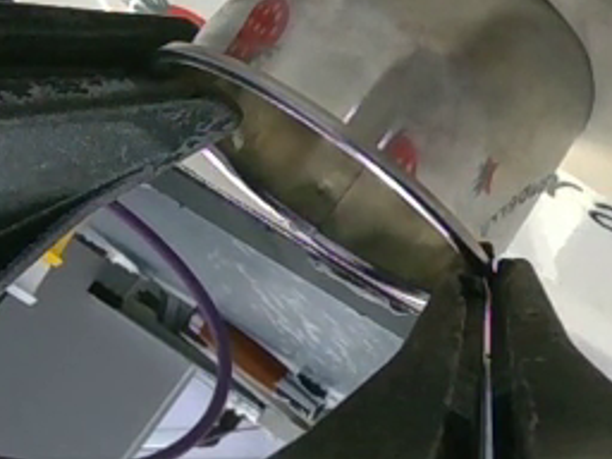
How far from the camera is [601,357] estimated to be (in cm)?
26.9

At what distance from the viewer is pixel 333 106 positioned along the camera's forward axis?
126 mm

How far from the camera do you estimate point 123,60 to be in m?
0.150

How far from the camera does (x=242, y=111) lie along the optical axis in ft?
0.530

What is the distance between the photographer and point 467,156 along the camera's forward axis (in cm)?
12.9

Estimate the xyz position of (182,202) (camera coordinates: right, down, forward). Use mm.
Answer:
(-48, -12, 443)

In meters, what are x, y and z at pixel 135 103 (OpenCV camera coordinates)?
(-0.023, -0.017, 0.146)

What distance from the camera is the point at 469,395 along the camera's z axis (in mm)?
93

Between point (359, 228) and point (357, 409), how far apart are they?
80 millimetres

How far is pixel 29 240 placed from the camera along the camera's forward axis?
0.546 feet

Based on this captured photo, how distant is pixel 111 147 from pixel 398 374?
7.2 cm

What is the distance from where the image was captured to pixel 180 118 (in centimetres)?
15.3

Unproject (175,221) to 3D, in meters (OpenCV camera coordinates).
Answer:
(-0.055, -0.005, 0.479)

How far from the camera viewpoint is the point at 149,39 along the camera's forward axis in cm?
15.1
